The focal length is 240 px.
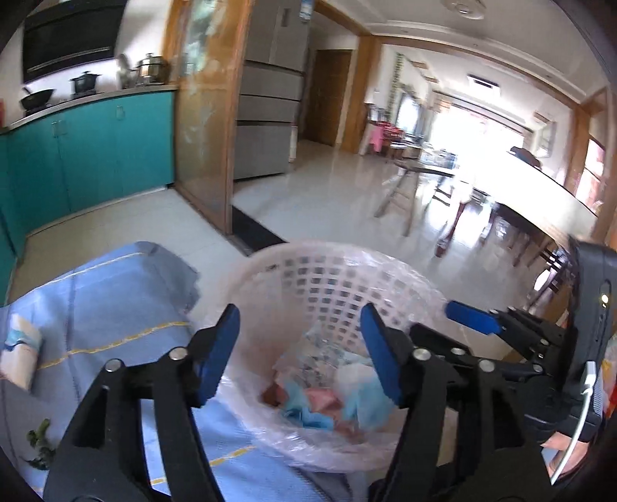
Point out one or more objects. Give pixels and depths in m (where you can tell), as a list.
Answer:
- wooden table [539, 200]
- blue cloth [116, 308]: 0.219 m
- wrapped wad [22, 351]
- green leaf scrap [38, 444]

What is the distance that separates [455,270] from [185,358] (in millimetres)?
1531

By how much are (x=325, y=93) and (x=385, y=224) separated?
3673mm

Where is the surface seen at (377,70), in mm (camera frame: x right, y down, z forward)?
(1442, -3258, 3257)

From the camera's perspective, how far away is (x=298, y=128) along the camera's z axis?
15.056 feet

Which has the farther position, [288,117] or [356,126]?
[356,126]

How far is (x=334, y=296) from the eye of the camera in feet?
1.166

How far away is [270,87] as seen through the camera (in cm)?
156.5

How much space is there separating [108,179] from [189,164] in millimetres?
615

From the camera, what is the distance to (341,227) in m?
1.459

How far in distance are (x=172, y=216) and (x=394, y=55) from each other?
495.6 centimetres

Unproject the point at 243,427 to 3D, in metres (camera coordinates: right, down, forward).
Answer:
(-0.044, 0.140, 0.143)

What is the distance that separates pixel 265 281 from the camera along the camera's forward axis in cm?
28.1

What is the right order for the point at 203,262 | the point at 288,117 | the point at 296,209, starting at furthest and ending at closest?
the point at 288,117 > the point at 296,209 > the point at 203,262

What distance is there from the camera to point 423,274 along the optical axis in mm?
1146

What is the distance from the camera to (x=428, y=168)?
4.606 feet

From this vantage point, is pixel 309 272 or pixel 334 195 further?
pixel 334 195

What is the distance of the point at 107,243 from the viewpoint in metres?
0.958
